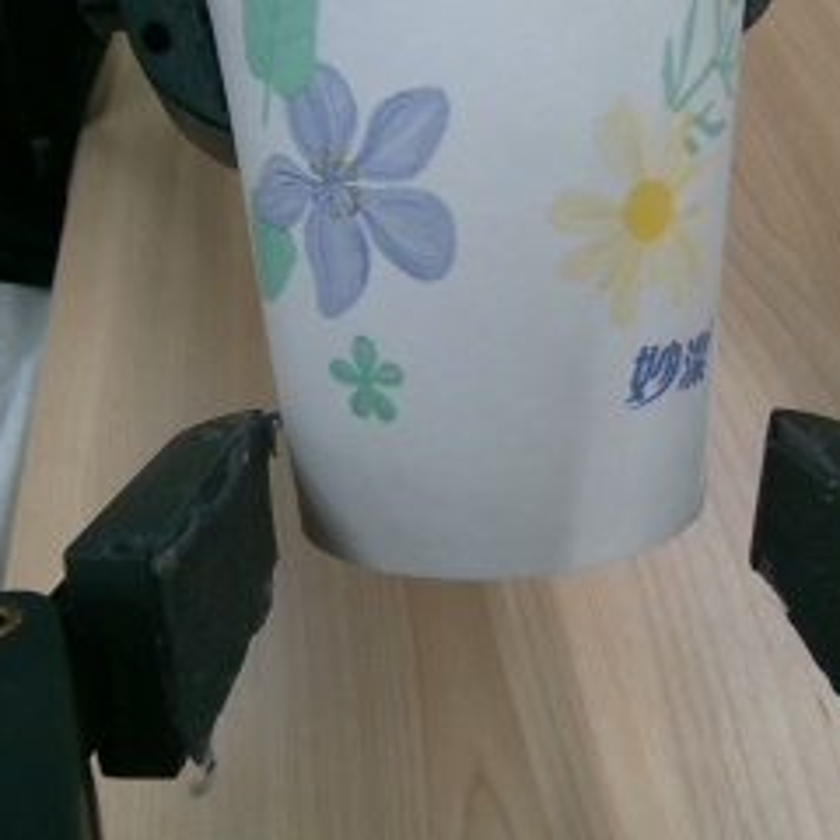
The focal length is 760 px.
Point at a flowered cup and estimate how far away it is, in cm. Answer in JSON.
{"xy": [484, 141], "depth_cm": 7.1}
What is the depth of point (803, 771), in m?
0.166
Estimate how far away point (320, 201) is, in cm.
7.6
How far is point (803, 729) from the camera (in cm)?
17.1
